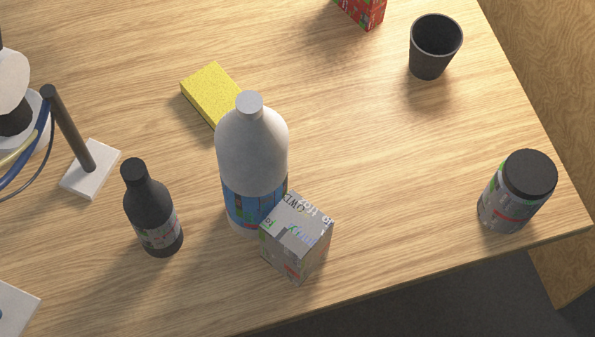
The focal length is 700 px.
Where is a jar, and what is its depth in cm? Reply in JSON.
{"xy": [517, 190], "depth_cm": 90.9}
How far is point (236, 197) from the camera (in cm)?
88.8
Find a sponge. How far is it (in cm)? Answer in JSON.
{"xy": [210, 93], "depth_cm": 108.4}
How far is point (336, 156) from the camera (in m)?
1.08
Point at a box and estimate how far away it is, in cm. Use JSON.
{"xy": [295, 237], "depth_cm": 88.4}
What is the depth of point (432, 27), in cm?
111.4
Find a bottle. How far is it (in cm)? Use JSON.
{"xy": [150, 210], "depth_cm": 86.1}
